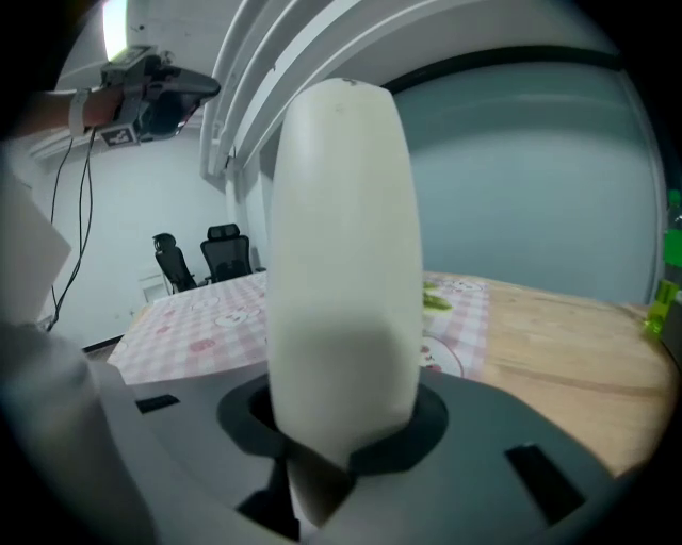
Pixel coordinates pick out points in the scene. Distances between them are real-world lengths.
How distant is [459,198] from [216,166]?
8.040 feet

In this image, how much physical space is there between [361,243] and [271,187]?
1673 millimetres

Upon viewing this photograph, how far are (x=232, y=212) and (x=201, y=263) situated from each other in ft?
2.754

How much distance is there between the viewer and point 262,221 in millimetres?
1445

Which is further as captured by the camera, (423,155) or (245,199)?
(245,199)

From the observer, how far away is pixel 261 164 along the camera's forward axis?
1.265 m

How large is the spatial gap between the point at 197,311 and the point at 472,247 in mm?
1032

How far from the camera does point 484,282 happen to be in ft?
1.008

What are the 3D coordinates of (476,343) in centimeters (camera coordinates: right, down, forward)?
(16.4, 8.4, 14.8)

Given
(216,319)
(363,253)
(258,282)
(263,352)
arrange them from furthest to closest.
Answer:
(258,282), (216,319), (263,352), (363,253)

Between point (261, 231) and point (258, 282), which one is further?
point (261, 231)

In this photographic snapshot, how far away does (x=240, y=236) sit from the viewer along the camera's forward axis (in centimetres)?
161.9

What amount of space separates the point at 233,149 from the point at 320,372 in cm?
247.3

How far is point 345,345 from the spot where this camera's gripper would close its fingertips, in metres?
0.071

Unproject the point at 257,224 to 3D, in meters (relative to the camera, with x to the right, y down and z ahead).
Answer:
(-0.868, -0.521, 1.583)

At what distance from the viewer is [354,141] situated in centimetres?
4.8

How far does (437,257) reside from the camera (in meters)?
0.757

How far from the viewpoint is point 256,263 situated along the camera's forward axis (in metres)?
1.892

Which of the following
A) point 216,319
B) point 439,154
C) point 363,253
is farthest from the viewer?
point 439,154

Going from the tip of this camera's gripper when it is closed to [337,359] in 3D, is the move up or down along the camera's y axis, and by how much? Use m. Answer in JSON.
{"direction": "up", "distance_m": 0.028}

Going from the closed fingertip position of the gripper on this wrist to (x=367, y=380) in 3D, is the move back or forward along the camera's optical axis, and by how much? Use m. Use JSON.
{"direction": "back", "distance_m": 0.063}

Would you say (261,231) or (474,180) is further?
(261,231)

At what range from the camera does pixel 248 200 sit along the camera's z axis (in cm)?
169.7

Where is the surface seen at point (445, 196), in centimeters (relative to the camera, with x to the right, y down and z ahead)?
(51.8, -36.8, 65.2)

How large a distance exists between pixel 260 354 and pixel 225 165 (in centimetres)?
235.3

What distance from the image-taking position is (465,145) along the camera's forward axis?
0.508 m

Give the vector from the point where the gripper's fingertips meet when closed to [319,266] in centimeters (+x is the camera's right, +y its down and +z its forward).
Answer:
(0.1, -5.5, -6.1)
